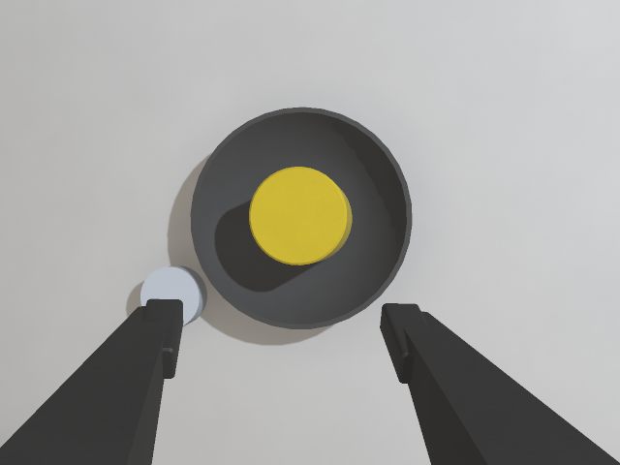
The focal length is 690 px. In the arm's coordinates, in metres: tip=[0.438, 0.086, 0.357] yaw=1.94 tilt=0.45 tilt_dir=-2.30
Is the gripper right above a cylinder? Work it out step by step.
Cylinder: at (299, 216)
Going straight down, the gripper lands at: (351, 270)
Error right in the picture ~ -0.025 m
Error up in the picture ~ 0.031 m
Picture right, in the arm's axes = (cos(yaw), sin(yaw)) = (cos(1.94), sin(1.94)) = (-0.361, 0.933)
Picture up, in the arm's axes = (-sin(yaw), cos(yaw)) = (-0.933, -0.361)
Move = error right * picture right + error up * picture up = -0.025 * (-0.361, 0.933) + 0.031 * (-0.933, -0.361) = (-0.020, -0.035) m
New position = tip + move = (0.438, 0.086) + (-0.020, -0.035) = (0.418, 0.051) m
Distance to move = sqrt((-0.020)**2 + (-0.035)**2) = 0.040 m
Lined up (within 0.02 m)? 0.040 >= 0.02, so no
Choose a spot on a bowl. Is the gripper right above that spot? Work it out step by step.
Bowl: at (325, 279)
Going straight down, the gripper lands at: (351, 270)
Error right in the picture ~ -0.015 m
Error up in the picture ~ -0.006 m
Picture right, in the arm's axes = (cos(yaw), sin(yaw)) = (cos(1.94), sin(1.94)) = (-0.361, 0.933)
Picture up, in the arm's axes = (-sin(yaw), cos(yaw)) = (-0.933, -0.361)
Move = error right * picture right + error up * picture up = -0.015 * (-0.361, 0.933) + (-0.006) * (-0.933, -0.361) = (0.011, -0.012) m
New position = tip + move = (0.438, 0.086) + (0.011, -0.012) = (0.449, 0.074) m
Distance to move = sqrt(0.011**2 + (-0.012)**2) = 0.016 m
Lined up (within 0.02 m)? 0.016 < 0.02, so yes
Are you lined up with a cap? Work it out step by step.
Cap: at (177, 288)
Going straight down, the gripper lands at: (351, 270)
Error right in the picture ~ -0.106 m
Error up in the picture ~ -0.013 m
Picture right, in the arm's axes = (cos(yaw), sin(yaw)) = (cos(1.94), sin(1.94)) = (-0.361, 0.933)
Picture up, in the arm's axes = (-sin(yaw), cos(yaw)) = (-0.933, -0.361)
Move = error right * picture right + error up * picture up = -0.106 * (-0.361, 0.933) + (-0.013) * (-0.933, -0.361) = (0.050, -0.094) m
New position = tip + move = (0.438, 0.086) + (0.050, -0.094) = (0.488, -0.008) m
Distance to move = sqrt(0.050**2 + (-0.094)**2) = 0.106 m
Lined up (within 0.02 m)? 0.106 >= 0.02, so no
